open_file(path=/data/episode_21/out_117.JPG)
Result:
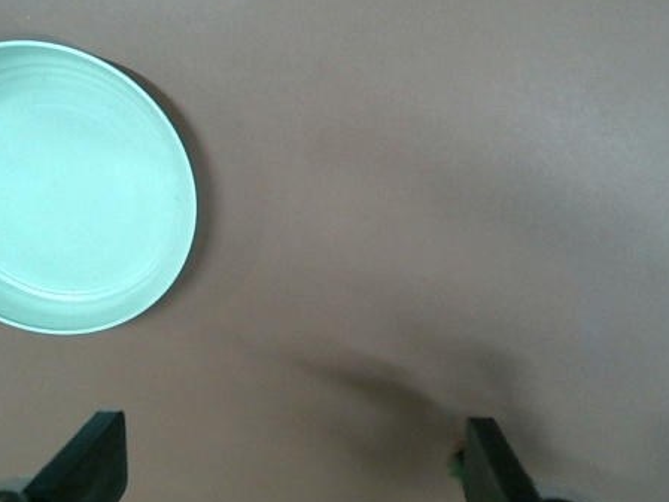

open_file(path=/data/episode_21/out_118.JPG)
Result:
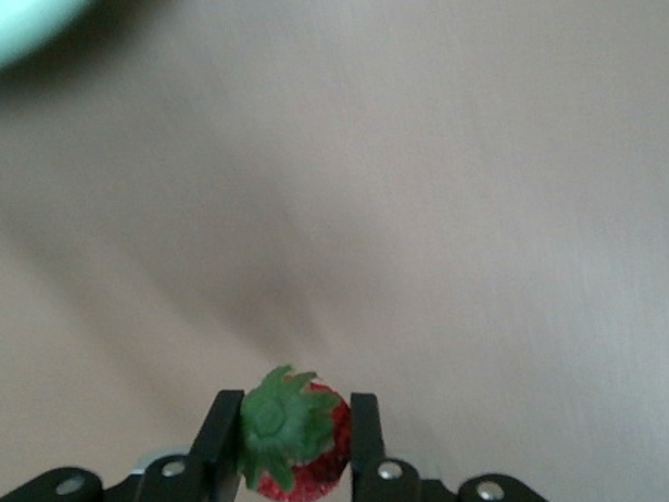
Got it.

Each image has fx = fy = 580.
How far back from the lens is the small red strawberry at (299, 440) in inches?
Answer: Looks like 5.3 inches.
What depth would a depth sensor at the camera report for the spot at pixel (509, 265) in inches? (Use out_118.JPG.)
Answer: Roughly 7.7 inches from the viewpoint.
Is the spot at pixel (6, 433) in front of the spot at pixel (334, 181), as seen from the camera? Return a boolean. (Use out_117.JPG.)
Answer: false
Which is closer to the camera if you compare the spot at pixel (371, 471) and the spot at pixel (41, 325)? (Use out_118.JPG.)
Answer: Going with the spot at pixel (371, 471).
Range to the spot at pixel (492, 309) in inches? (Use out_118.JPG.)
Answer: Around 7.8 inches.
